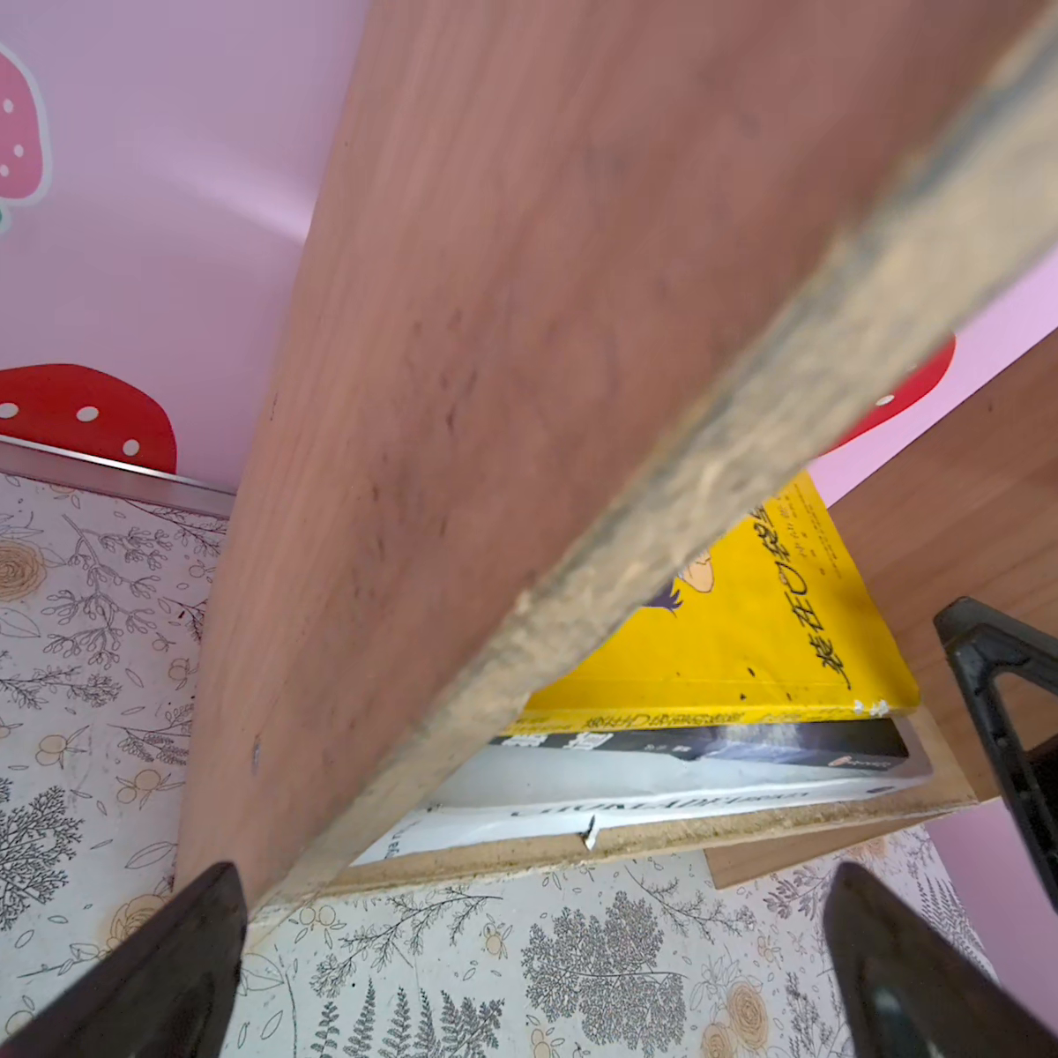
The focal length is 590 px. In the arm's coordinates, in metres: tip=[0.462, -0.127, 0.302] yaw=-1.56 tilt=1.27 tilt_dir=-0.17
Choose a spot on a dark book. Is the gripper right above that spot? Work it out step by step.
Dark book: pixel (706, 743)
Where the gripper would land: below the picture
Error right in the picture ≈ 0.072 m
Error up in the picture ≈ 0.053 m
Picture right, in the arm's axes = (cos(yaw), sin(yaw)) = (cos(-1.56), sin(-1.56)) = (0.011, -1.000)
Picture up, in the arm's axes = (-sin(yaw), cos(yaw)) = (1.000, 0.011)
Move = error right × picture right + error up × picture up = 0.072 × (0.011, -1.000) + 0.053 × (1.000, 0.011) = (0.054, -0.071) m
Target = tip + move = (0.462, -0.127) + (0.054, -0.071) = (0.516, -0.198) m
Length of the move = √(0.054² + (-0.071)²) = 0.089 m
Lined up (within 0.02 m)? 0.089 ≥ 0.02, so no
